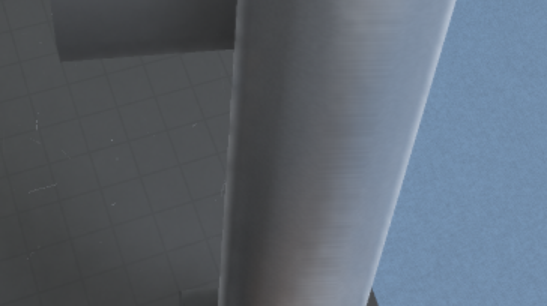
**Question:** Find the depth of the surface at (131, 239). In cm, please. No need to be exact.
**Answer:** It's about 71 cm away.

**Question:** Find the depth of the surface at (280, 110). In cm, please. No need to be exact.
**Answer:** Roughly 31 cm from the viewpoint.

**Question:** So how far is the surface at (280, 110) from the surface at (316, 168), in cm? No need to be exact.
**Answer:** Best guess: 3 cm.

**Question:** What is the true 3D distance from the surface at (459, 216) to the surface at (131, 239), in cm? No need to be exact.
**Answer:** Somewhere around 101 cm.

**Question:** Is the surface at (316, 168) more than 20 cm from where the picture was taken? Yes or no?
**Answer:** Yes.

